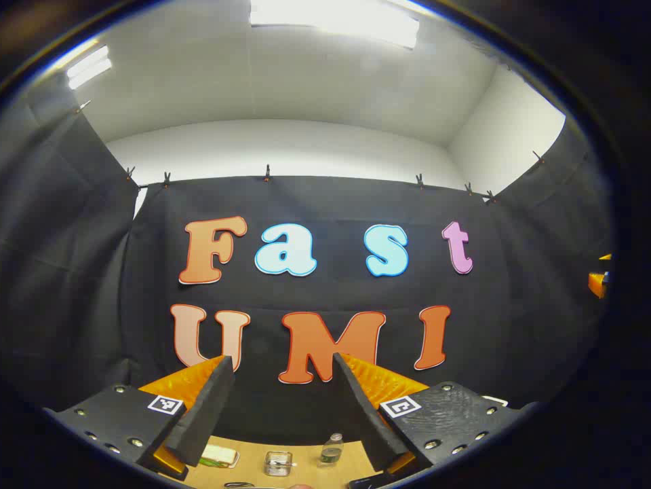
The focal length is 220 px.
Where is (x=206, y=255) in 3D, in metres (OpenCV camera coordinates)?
(-0.367, 0.037, 0.599)

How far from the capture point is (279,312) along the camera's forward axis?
0.590m

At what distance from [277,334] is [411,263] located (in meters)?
0.507

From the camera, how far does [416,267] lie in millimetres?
710

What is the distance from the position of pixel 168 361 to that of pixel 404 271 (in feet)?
2.926

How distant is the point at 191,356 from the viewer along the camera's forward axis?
0.507 metres

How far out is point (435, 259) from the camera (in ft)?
2.413

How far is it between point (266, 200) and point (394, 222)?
1.489 ft

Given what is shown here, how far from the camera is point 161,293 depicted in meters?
0.546

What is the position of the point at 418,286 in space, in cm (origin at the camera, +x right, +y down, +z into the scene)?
(32.5, 15.8, 69.2)

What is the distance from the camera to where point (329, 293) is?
631 mm

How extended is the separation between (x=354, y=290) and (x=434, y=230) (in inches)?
16.46

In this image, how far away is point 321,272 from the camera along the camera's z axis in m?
0.649

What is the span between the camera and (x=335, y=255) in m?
0.673
